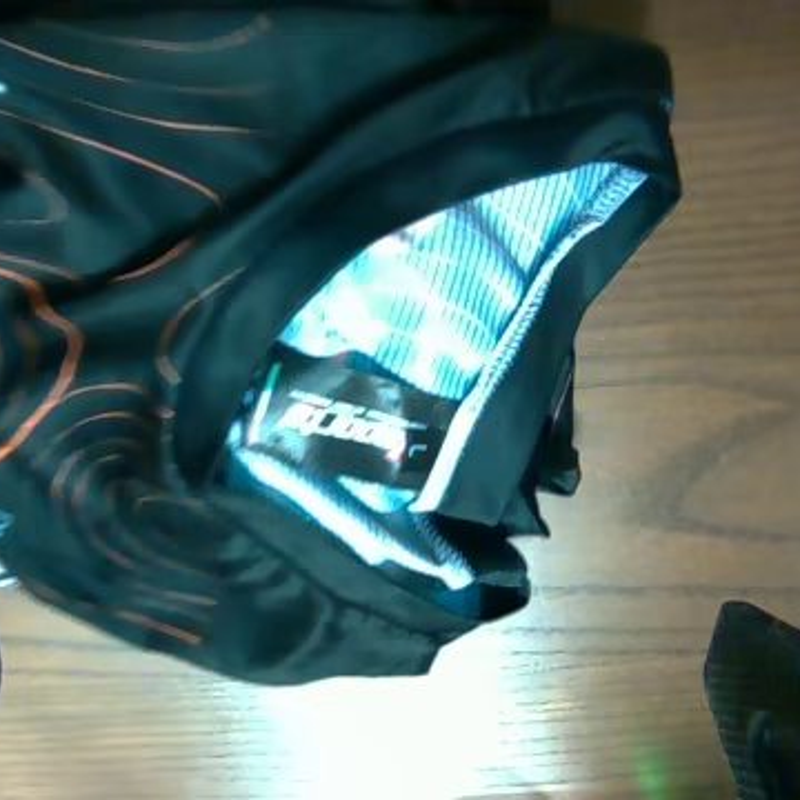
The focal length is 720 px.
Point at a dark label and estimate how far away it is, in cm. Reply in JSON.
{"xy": [338, 418], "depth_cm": 19.1}
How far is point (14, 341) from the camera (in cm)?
20.3
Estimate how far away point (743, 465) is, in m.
0.243
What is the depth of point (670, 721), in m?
0.282
